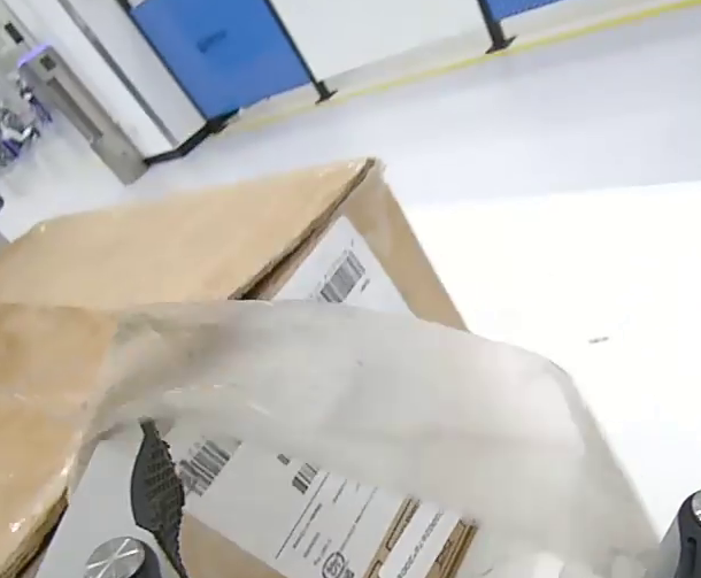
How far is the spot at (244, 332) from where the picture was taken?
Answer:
about 13.9 centimeters
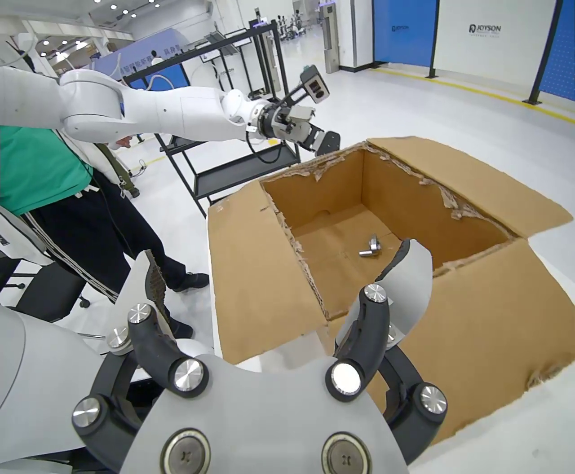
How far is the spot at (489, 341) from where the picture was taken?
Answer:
about 16.6 centimeters
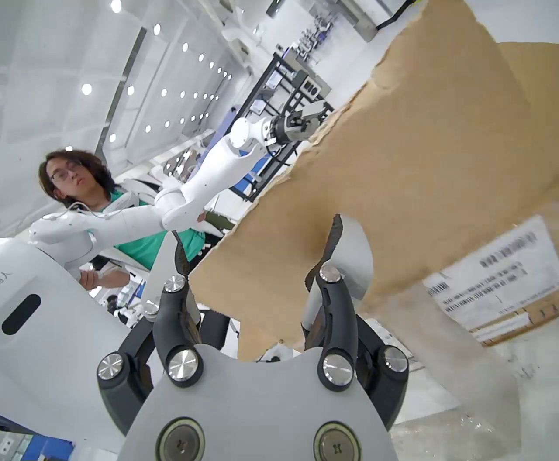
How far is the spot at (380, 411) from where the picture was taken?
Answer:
about 6.0 centimeters
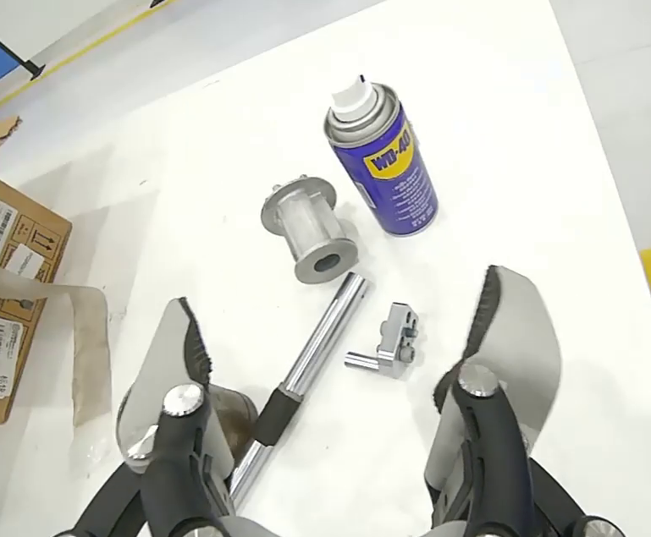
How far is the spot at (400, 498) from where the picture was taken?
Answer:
about 21.0 centimeters
